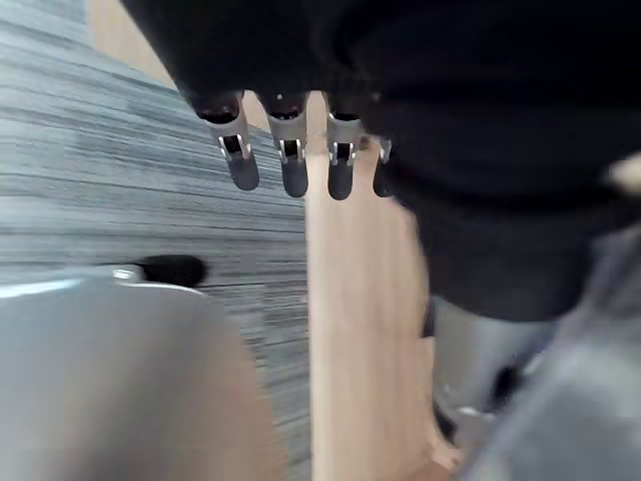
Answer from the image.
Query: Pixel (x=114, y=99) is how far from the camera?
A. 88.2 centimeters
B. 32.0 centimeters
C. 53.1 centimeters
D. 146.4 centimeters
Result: C. 53.1 centimeters
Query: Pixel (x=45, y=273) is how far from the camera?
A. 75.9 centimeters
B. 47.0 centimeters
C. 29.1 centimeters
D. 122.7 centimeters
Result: B. 47.0 centimeters
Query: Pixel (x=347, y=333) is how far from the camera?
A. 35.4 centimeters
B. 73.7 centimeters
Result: B. 73.7 centimeters
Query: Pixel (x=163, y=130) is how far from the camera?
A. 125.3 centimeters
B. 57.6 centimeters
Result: B. 57.6 centimeters
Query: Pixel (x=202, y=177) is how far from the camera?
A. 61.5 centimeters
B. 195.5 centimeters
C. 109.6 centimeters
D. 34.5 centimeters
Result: A. 61.5 centimeters
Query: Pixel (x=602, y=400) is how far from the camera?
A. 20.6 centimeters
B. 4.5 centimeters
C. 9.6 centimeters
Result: B. 4.5 centimeters
